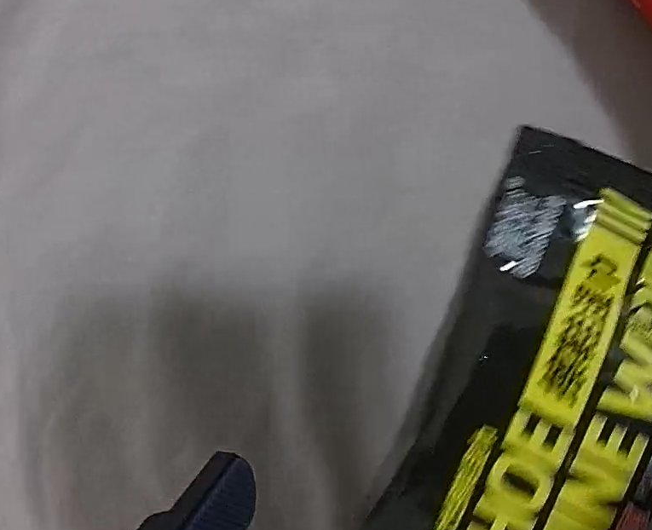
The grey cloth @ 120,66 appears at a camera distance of 14 cm.
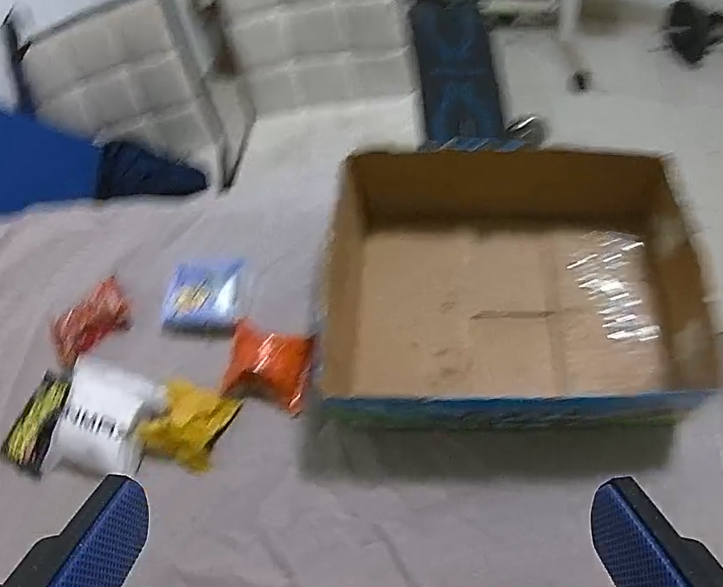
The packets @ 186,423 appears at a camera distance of 51 cm.
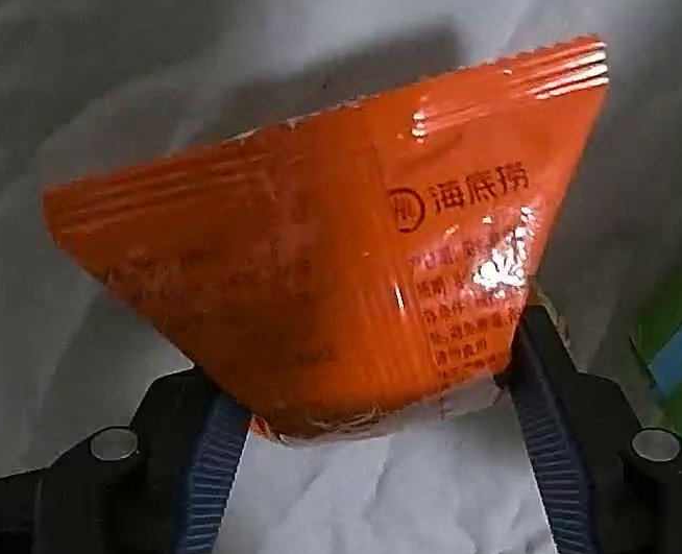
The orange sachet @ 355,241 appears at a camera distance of 8 cm.
